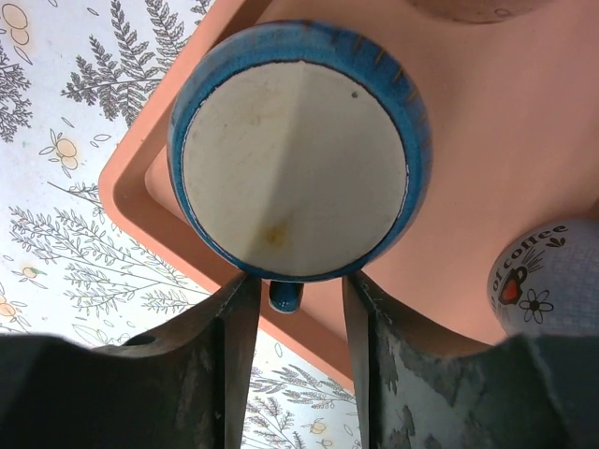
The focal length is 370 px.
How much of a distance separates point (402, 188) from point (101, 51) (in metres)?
0.155

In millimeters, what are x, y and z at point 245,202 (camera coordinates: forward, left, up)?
(104, 16, 7)

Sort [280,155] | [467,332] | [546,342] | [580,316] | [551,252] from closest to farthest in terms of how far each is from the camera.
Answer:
1. [546,342]
2. [280,155]
3. [580,316]
4. [551,252]
5. [467,332]

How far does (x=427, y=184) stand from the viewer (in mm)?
104

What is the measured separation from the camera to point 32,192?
0.203 m

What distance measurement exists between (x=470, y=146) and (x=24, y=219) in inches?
9.56

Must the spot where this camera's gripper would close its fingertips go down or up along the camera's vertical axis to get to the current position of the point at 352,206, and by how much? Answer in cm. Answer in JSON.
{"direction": "up", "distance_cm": 2.5}

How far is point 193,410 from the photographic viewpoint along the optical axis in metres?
0.066

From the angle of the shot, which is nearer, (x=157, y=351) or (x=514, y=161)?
(x=157, y=351)

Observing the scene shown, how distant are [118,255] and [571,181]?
240 millimetres

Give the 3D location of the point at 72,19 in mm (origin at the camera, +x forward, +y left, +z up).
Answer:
(162, 103, 94)

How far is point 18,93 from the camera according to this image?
179 millimetres

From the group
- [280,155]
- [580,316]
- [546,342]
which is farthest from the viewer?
[580,316]

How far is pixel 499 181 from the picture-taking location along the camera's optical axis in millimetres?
165

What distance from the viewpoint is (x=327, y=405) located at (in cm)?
26.1

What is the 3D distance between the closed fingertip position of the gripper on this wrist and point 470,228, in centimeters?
8.9

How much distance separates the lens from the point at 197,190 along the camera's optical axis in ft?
0.339

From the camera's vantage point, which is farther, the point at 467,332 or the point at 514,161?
the point at 467,332

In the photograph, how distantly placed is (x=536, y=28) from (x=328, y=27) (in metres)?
0.101

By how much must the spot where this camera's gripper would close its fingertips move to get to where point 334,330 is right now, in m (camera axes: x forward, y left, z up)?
(0.060, -0.020, -0.039)

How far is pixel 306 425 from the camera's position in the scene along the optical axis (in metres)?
0.273

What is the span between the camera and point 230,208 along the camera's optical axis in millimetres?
105

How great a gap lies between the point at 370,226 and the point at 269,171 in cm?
3.2

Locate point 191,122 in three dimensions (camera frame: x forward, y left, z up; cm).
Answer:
(9.5, 2.9, 2.8)

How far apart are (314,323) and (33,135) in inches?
7.01

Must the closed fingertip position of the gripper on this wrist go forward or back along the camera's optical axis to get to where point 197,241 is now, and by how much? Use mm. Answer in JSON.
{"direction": "forward", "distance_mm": 34}

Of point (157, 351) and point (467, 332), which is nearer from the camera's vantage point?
point (157, 351)
